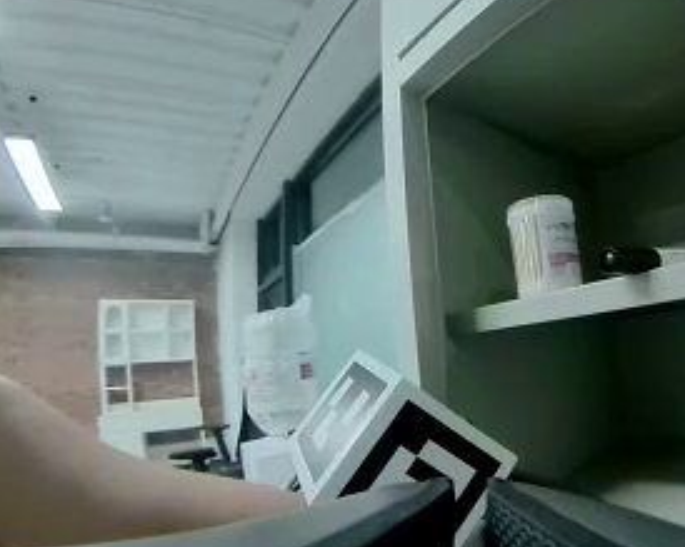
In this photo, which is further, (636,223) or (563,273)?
(636,223)

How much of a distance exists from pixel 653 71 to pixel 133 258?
4693 mm

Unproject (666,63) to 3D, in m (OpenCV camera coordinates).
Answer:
(0.310, -0.228, 0.265)

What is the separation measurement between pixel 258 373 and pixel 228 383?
284.1cm

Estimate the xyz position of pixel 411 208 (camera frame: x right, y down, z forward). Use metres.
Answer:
(0.055, -0.054, 0.310)

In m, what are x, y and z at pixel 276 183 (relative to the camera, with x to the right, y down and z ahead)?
(-0.583, -0.766, 3.362)

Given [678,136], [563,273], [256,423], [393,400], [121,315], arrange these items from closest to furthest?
[393,400] → [563,273] → [678,136] → [256,423] → [121,315]

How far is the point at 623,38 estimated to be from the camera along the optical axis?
250 millimetres

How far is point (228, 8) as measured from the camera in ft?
6.249

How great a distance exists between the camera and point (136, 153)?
316.4 centimetres

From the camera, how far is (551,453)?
1.205 ft

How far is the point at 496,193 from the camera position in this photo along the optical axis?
407 millimetres

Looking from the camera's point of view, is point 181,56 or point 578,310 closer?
point 578,310

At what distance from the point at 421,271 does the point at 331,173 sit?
2.619 metres

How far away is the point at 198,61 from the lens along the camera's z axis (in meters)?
2.271

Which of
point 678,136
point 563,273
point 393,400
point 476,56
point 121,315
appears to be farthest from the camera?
point 121,315

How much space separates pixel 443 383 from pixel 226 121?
3013mm

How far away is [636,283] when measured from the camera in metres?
0.177

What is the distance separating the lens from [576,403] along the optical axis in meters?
0.407

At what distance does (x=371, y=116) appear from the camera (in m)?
2.270

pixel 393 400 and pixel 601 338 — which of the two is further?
pixel 601 338

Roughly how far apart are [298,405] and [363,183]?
142.2 cm

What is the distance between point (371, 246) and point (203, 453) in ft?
4.695
